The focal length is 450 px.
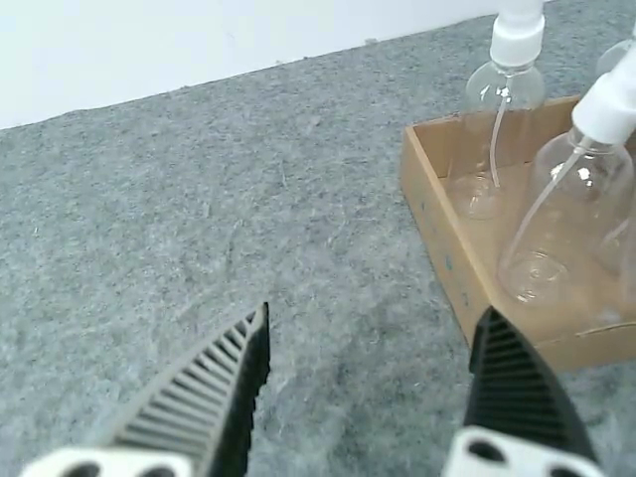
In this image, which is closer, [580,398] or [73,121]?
[580,398]

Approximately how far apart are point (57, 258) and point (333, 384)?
220 mm

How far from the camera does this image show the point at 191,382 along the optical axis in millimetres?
92

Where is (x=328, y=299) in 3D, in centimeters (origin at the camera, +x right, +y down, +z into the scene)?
(0.7, 3.5, 27.2)

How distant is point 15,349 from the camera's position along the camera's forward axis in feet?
0.895

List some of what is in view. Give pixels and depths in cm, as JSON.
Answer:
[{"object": "box", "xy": [436, 229], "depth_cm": 25.9}]

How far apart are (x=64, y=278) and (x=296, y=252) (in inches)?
6.29

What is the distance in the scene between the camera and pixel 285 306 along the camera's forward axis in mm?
272

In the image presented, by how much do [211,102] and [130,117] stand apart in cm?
7.9

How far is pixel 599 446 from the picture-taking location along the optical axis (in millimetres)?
204

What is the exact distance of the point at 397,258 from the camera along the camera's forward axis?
0.287 metres

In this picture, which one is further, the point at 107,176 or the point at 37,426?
the point at 107,176

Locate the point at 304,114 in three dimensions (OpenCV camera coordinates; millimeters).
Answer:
(-11, -117, 410)

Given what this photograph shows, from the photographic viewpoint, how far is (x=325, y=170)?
0.354 m

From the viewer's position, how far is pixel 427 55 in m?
0.464

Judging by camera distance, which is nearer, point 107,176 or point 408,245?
point 408,245

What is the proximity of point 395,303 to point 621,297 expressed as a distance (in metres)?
0.126

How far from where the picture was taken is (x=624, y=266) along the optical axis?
265mm
